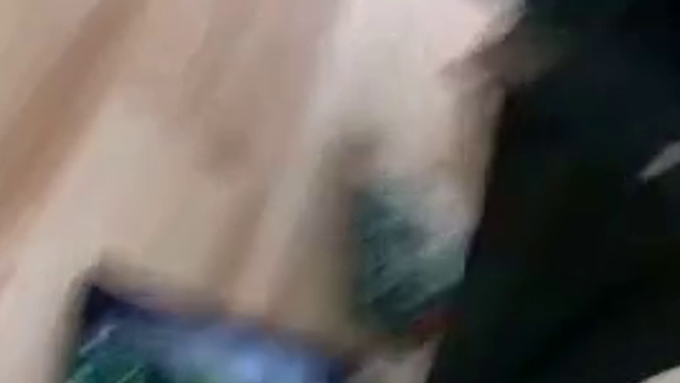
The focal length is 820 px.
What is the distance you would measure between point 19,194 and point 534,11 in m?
0.091

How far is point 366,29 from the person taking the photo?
0.755 feet

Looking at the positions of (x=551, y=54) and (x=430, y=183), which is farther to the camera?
(x=430, y=183)

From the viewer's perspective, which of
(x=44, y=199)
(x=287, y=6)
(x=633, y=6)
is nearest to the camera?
(x=633, y=6)

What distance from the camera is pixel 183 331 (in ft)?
0.501

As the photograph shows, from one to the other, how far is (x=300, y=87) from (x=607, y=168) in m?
0.090

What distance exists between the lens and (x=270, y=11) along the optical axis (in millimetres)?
206

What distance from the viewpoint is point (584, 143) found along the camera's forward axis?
0.425 feet

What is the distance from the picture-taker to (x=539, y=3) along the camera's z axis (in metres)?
0.139

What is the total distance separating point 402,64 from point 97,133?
102 millimetres

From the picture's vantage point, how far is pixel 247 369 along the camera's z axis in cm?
15.9

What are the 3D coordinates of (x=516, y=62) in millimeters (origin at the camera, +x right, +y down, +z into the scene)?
(25, -19, 133)

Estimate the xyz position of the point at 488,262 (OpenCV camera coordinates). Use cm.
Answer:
(2.5, 1.3, 14.8)

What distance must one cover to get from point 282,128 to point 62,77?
0.056 m

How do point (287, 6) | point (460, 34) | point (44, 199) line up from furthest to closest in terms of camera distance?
point (460, 34), point (287, 6), point (44, 199)

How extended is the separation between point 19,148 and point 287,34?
0.082 metres

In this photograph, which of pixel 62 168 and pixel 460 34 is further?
pixel 460 34

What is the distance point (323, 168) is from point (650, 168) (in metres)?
0.084

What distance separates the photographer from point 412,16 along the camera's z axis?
0.247 metres

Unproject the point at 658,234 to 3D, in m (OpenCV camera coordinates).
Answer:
(0.049, 0.007, 0.139)

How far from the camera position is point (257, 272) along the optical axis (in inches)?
6.88

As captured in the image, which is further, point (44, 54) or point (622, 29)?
point (44, 54)

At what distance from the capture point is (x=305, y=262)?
0.608ft
